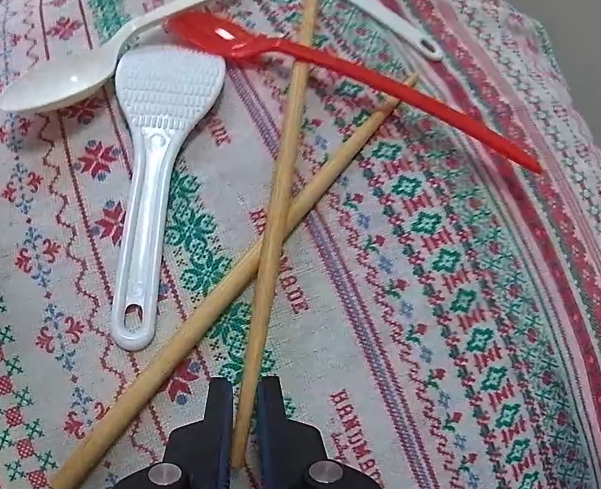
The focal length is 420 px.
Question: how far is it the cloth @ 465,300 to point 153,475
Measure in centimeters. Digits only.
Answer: 14.1

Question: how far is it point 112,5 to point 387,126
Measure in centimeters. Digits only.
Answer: 15.3

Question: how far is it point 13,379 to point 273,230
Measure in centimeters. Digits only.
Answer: 10.5

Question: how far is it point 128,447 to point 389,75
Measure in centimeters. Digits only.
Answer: 20.4

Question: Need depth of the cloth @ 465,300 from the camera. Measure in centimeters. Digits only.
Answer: 16.9

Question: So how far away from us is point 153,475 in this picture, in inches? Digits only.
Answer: 2.9

